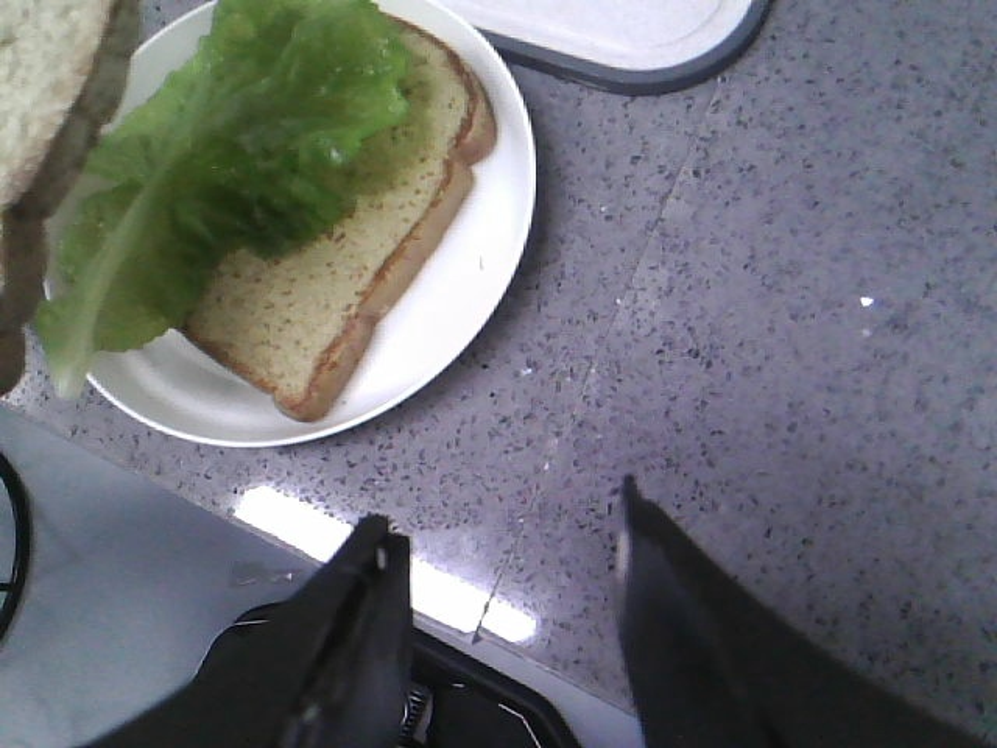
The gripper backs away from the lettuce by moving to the right.
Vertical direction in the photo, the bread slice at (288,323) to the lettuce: up.
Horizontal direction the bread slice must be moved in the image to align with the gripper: right.
